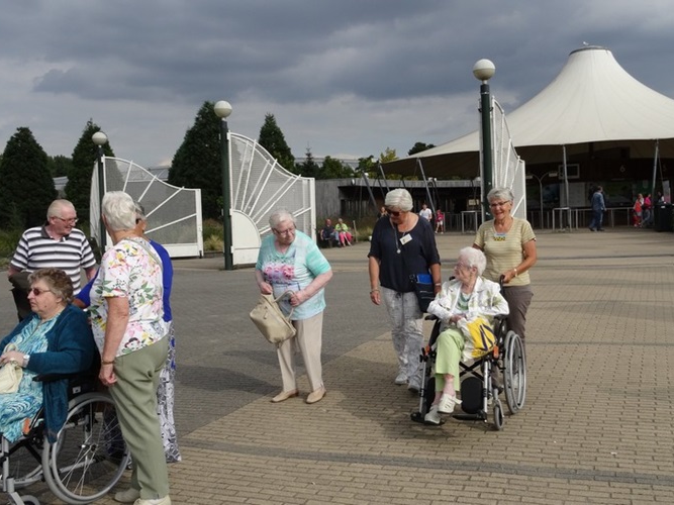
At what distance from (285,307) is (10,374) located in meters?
2.50

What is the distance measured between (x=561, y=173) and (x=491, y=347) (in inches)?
1495

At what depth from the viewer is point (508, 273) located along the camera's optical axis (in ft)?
19.6

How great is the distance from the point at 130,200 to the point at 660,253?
59.1 feet

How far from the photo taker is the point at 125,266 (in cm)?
404

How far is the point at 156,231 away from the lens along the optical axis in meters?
22.6

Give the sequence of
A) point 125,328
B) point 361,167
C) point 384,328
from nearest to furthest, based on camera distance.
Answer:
point 125,328, point 384,328, point 361,167

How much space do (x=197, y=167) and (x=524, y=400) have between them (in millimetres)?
34532

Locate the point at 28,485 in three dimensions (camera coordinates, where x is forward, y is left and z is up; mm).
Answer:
(4117, 1555, -1177)

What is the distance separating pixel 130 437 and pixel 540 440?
8.14 ft

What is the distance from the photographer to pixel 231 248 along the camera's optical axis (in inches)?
742

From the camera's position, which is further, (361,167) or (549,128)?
(361,167)

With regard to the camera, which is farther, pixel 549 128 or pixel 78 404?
pixel 549 128

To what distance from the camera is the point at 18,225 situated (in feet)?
109

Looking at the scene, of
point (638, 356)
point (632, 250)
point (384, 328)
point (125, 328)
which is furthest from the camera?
point (632, 250)

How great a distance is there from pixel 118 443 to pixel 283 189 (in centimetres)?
1599

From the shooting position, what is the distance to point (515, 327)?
6.04m

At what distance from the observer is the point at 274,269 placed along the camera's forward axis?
20.1 feet

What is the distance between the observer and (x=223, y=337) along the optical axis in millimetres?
9361

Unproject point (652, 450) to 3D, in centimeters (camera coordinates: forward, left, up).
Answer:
(467, -188, -118)

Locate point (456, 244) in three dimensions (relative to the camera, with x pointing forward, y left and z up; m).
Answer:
(28.11, -4.22, 0.27)

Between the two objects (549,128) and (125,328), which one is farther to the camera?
(549,128)

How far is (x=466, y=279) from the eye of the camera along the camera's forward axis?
546cm
